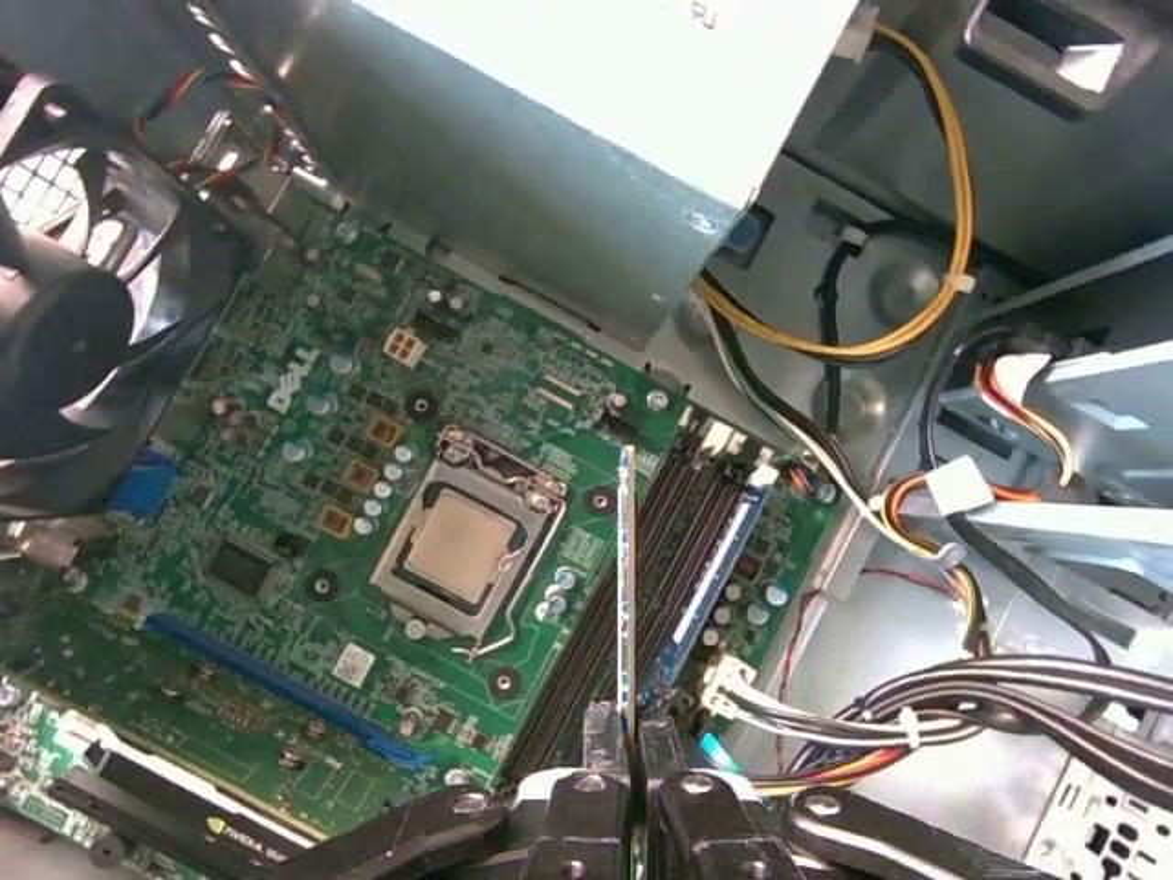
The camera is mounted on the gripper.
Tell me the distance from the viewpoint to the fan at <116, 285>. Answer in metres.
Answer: approximately 0.171m
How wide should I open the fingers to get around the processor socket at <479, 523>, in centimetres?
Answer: approximately 5.0cm
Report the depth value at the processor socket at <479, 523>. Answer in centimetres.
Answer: approximately 26.3cm
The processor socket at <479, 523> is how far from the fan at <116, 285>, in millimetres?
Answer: approximately 135mm
